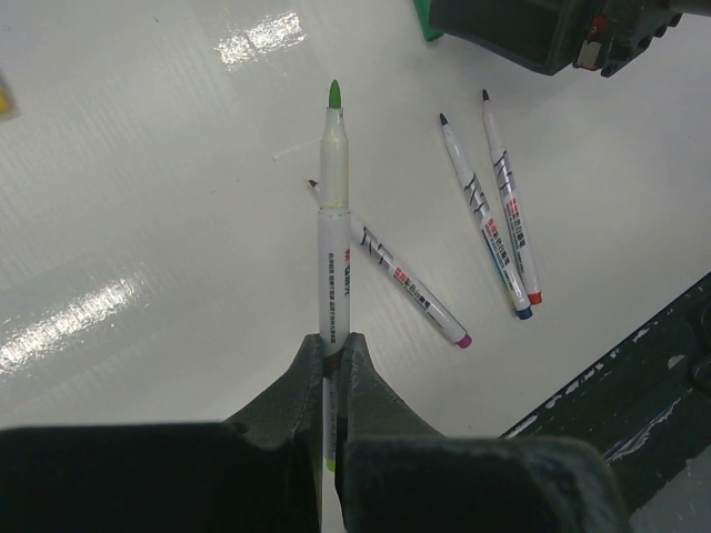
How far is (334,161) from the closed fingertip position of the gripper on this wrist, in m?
0.062

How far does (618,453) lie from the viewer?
0.995ft

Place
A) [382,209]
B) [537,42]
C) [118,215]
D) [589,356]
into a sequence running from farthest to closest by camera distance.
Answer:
[589,356]
[382,209]
[118,215]
[537,42]

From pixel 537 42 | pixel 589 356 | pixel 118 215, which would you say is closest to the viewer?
pixel 537 42

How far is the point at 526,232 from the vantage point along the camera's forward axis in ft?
0.871

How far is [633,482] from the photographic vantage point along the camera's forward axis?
0.308 metres

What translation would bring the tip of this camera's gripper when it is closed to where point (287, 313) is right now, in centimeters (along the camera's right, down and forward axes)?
(-3.1, -0.2, 8.2)

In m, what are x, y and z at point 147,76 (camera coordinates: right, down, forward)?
(-0.102, -0.093, 0.204)

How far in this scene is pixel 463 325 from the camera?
0.264 metres

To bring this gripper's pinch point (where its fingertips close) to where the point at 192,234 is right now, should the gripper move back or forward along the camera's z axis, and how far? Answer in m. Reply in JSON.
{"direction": "forward", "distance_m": 0.065}

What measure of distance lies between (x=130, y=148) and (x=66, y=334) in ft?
0.303

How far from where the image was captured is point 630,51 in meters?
0.159

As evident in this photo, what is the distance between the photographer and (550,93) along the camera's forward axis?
276mm

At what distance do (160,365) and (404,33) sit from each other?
222mm

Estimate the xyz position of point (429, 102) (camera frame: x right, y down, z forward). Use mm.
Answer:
(40, -97, 250)

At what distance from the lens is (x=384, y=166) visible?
0.243m

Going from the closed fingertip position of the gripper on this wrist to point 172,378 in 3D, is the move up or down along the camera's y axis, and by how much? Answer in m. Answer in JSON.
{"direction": "down", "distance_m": 0.029}

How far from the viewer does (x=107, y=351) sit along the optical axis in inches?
8.03

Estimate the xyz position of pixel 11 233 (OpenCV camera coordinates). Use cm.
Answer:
(-15.6, -1.6, 19.0)

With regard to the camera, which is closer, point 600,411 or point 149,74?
point 149,74

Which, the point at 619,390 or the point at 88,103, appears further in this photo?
the point at 619,390

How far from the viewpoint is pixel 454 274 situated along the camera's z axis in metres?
0.260

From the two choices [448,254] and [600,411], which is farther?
[600,411]

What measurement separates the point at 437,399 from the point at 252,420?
0.658 ft

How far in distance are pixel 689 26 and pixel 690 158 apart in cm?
9.4

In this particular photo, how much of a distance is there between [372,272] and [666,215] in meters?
0.232

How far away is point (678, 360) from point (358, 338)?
0.994ft
